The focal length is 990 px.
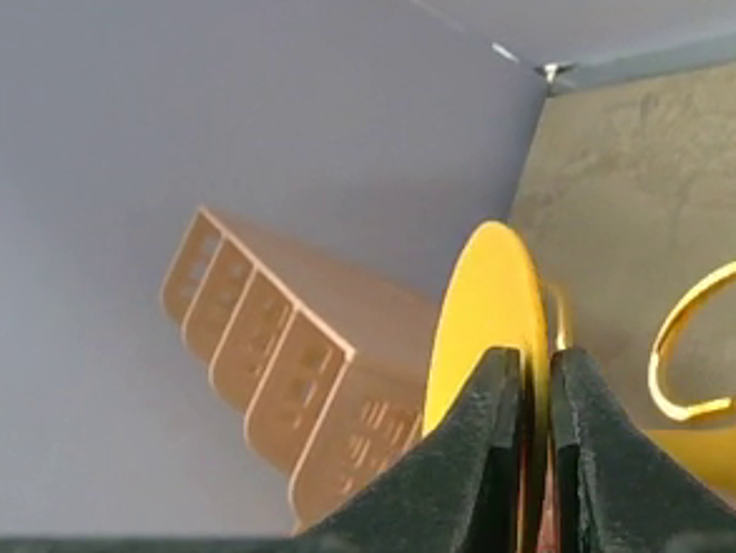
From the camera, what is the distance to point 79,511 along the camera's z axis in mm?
811

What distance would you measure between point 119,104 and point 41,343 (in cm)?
19.1

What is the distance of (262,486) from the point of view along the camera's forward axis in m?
0.87

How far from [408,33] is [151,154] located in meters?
0.26

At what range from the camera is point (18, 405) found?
0.79 metres

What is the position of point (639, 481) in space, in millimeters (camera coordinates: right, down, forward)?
(25, 19, 90)

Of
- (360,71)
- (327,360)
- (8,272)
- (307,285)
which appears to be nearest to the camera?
(327,360)

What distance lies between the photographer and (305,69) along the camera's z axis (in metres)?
0.87

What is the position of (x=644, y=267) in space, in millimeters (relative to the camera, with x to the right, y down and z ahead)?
(208, -6, 725)

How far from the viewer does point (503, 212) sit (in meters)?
0.95

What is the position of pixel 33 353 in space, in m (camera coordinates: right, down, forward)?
(-0.245, 0.057, 0.791)

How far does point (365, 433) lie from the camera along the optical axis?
482 mm

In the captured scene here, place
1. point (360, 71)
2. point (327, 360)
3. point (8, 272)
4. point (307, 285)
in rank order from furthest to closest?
point (360, 71) > point (8, 272) > point (307, 285) > point (327, 360)

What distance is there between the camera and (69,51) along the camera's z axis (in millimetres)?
788

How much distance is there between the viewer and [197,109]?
83.2 centimetres

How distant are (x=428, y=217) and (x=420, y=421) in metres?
0.45

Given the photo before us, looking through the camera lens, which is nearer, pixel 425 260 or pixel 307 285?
pixel 307 285

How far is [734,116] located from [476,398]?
0.64 m

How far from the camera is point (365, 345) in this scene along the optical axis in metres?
0.49

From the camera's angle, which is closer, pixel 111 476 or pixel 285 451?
pixel 285 451

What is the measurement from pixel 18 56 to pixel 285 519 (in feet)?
1.41
